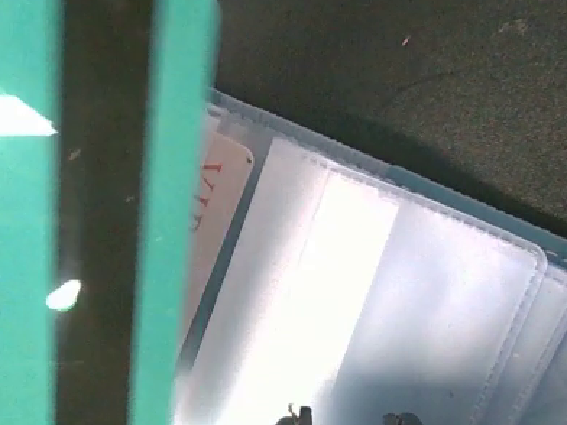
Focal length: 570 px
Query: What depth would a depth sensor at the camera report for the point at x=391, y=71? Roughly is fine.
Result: 11 cm
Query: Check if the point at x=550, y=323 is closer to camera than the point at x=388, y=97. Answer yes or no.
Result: Yes
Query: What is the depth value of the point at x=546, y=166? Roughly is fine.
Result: 9 cm
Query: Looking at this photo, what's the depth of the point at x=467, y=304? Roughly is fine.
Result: 9 cm
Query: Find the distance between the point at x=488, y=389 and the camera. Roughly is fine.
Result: 9 cm
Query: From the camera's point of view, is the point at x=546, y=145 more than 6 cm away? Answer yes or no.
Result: Yes
